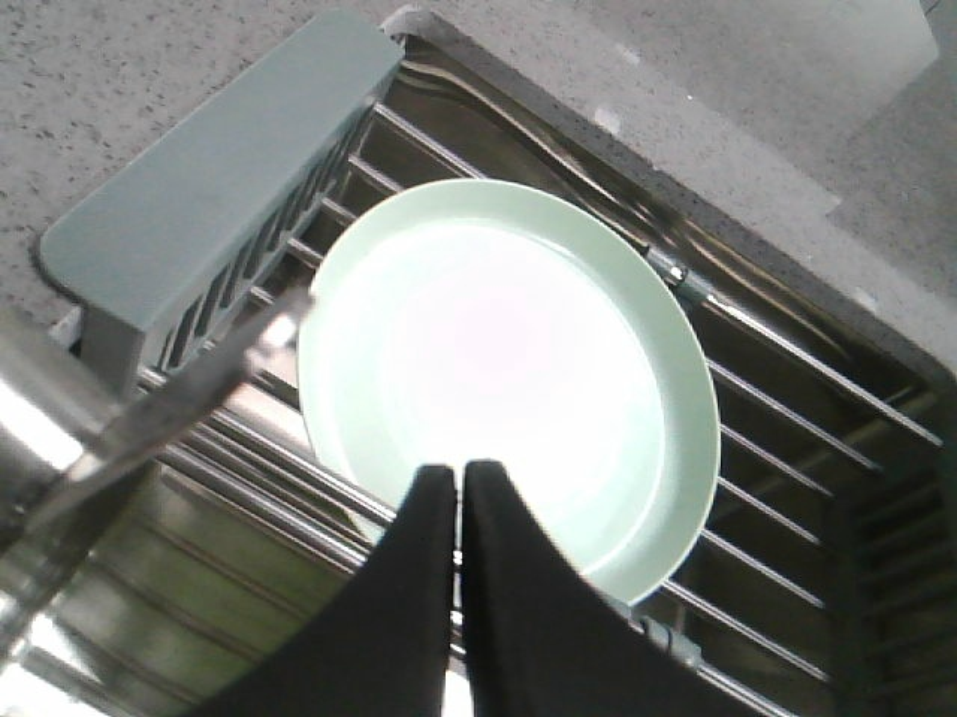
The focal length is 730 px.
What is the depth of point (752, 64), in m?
0.530
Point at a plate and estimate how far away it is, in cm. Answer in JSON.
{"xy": [486, 321], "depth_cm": 32.3}
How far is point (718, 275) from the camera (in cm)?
39.7
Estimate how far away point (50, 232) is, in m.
0.195
